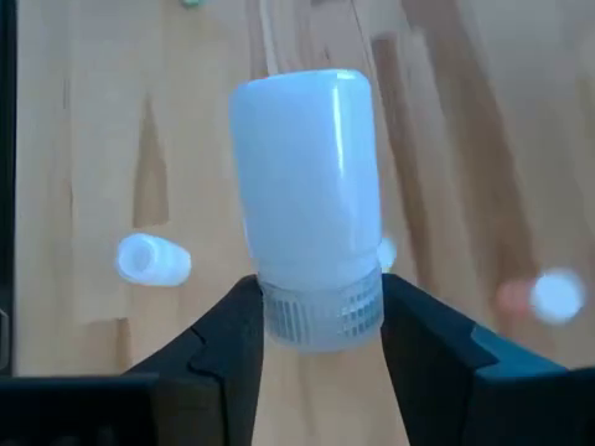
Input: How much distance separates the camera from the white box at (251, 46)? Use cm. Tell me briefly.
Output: I can't see the white box here.
Input: Tell me how far into the scene the surface at (564, 149) sits, measured from the camera. Use cm. Tell me briefly.
Output: 30.7 cm from the camera.
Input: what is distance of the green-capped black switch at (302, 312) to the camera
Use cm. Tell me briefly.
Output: I can't spot any green-capped black switch.
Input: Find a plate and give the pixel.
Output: This photo doesn't show any plate.
Input: Tell me the distance between the camera and the surface at (247, 169). Use cm. Tell me briefly.
Output: About 9.2 cm from the camera.
